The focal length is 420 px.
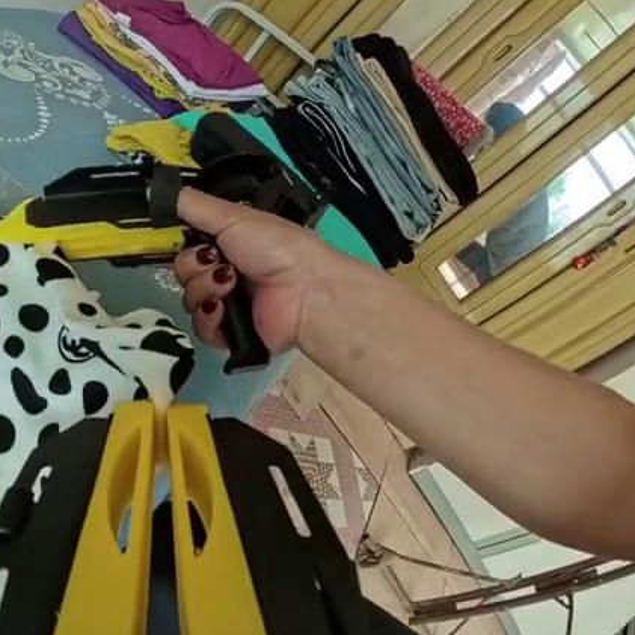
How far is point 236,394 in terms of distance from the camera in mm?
515

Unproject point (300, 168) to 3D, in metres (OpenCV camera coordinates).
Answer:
(-0.021, -0.318, 0.912)

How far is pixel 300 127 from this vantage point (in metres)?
0.936

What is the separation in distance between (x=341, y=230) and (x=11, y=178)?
0.557m

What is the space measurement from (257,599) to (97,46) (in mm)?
1199

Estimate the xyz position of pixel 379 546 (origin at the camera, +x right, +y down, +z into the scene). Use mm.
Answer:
(292, 858, 1528)

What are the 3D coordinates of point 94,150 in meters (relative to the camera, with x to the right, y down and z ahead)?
(-0.341, -0.298, 0.624)

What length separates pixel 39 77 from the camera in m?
0.663

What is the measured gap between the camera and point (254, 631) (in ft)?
0.187

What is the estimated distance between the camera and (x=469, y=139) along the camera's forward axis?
1235mm

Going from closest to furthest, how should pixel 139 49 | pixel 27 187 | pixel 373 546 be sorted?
1. pixel 27 187
2. pixel 139 49
3. pixel 373 546

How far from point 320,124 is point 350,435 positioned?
1.299m

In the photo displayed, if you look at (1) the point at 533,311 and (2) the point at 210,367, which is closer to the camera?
(2) the point at 210,367

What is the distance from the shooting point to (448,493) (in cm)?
214.2

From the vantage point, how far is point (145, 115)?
841mm

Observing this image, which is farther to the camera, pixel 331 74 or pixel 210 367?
pixel 331 74

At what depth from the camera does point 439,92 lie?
121.1 centimetres

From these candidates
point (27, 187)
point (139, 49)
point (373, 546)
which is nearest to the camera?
point (27, 187)

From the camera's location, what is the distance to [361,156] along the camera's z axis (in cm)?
94.7

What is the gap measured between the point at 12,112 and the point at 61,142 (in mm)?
106

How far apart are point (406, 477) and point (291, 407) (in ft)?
2.881

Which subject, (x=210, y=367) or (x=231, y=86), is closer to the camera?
(x=210, y=367)

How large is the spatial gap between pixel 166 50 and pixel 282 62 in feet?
2.840
